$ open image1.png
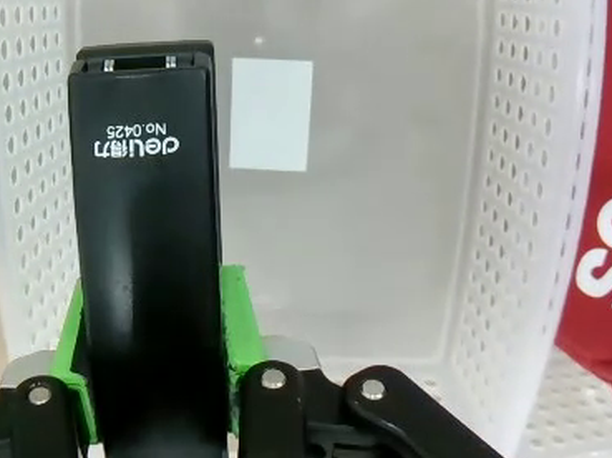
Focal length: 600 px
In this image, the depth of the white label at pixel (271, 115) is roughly 26.2 cm.
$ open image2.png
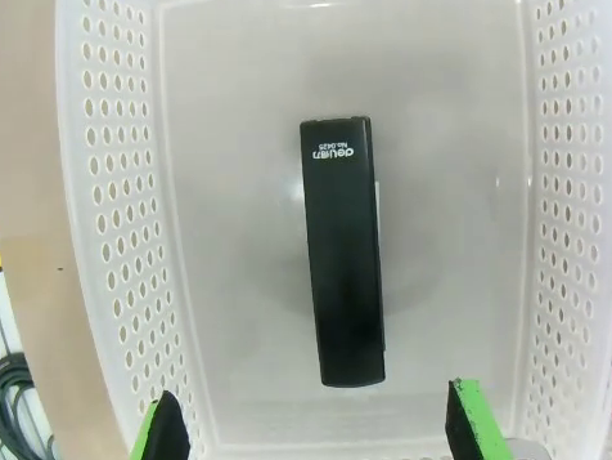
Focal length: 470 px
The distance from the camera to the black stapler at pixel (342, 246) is 18.8 cm.
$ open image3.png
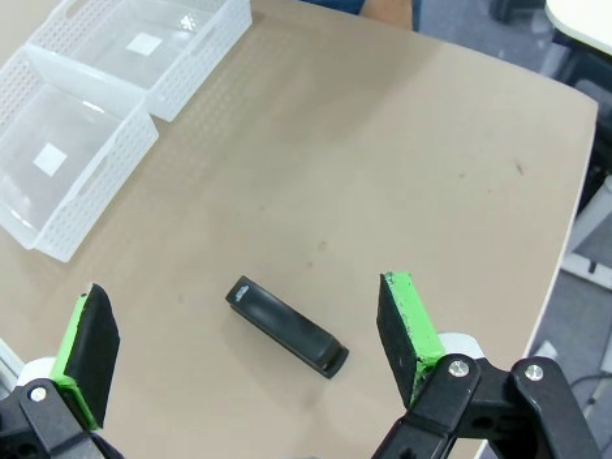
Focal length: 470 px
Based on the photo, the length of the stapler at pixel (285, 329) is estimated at 11.9 cm.
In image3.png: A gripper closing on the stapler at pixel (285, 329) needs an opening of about 3.2 cm.
